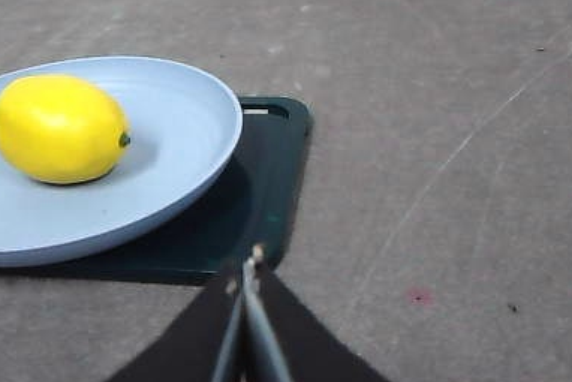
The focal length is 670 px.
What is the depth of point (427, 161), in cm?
37.3
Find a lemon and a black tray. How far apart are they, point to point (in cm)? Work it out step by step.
Lemon: pixel (60, 128), depth ≈ 33.6 cm
Black tray: pixel (247, 208), depth ≈ 34.1 cm
Offset in the image plane ≈ 10.2 cm
Depth offset = 34.1 - 33.6 = 0.5 cm
Straight-line distance = sqrt(offset in the image plane^2 + depth offset^2) = sqrt(10.2^2 + 0.5^2) = 10.2 cm
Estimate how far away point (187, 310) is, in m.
0.106
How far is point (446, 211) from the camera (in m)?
0.335
